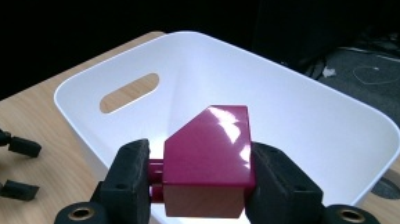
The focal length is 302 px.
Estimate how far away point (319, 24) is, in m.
1.449
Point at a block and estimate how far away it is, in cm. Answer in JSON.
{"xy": [206, 160], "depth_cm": 9.8}
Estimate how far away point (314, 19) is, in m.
1.406
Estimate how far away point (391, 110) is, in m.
1.347
